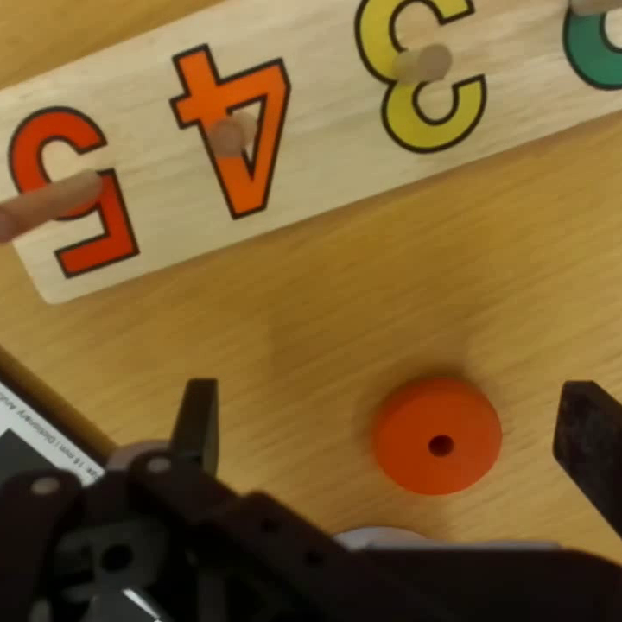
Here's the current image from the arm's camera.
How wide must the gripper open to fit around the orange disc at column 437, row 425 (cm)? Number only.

4

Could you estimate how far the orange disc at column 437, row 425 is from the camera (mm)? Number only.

184

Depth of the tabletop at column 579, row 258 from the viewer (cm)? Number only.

18

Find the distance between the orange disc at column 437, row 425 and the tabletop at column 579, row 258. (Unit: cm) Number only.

6

